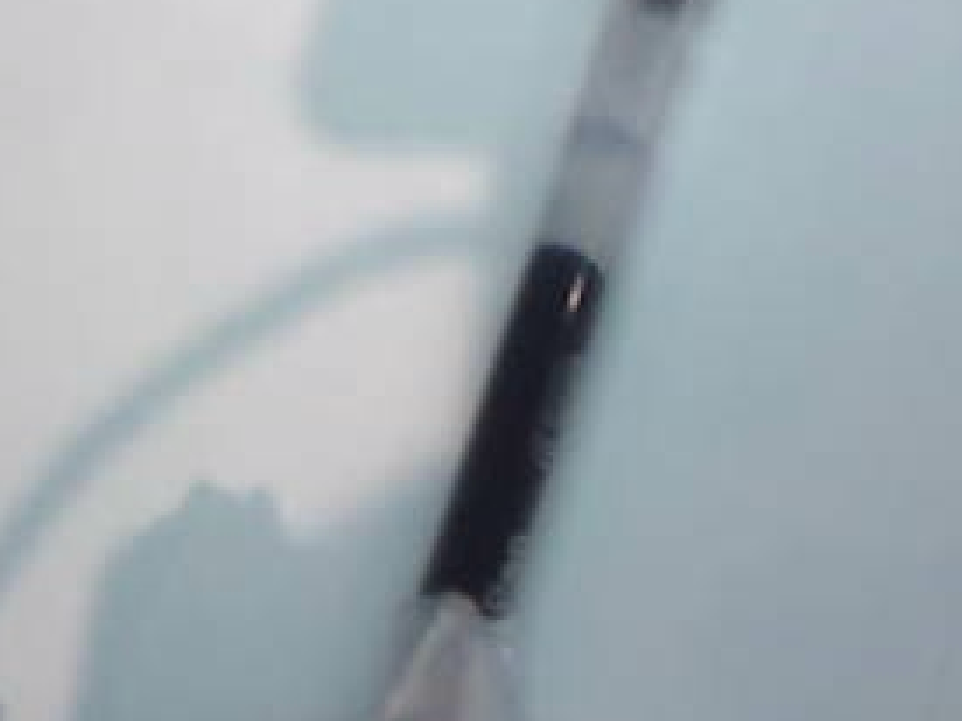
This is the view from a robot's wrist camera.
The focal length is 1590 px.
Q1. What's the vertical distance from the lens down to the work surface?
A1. 14 cm

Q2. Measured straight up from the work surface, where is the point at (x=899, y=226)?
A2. 0 cm

